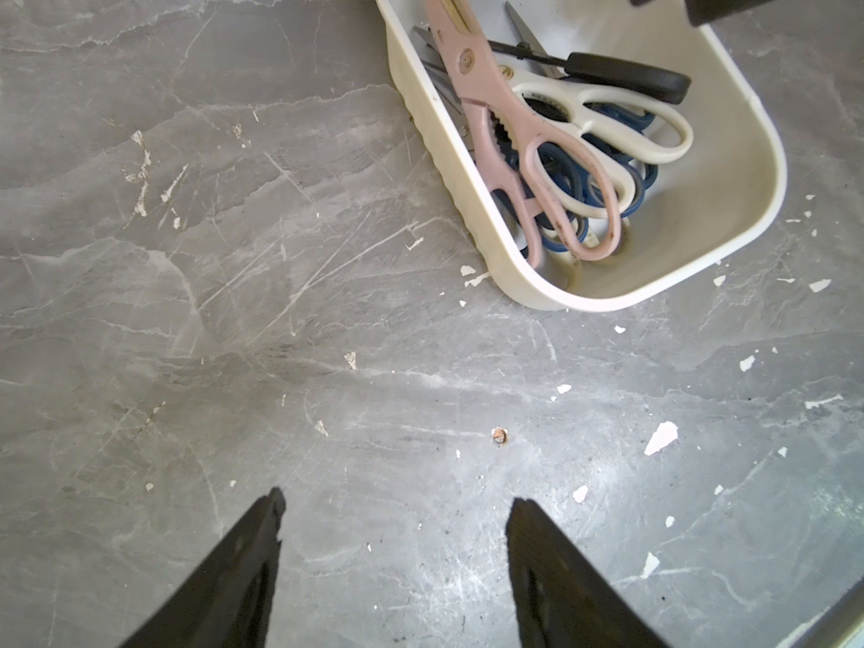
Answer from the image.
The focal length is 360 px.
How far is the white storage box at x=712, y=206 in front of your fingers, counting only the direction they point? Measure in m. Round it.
Around 0.15 meters to go.
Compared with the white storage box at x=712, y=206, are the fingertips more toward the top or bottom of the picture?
The fingertips are closer to the bottom edge than the white storage box at x=712, y=206.
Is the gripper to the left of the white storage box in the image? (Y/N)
Y
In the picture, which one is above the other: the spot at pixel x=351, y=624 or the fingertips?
The fingertips appear above the spot at pixel x=351, y=624 in the picture.
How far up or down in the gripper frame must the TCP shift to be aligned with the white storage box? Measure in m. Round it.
Just 0.05 meters up.
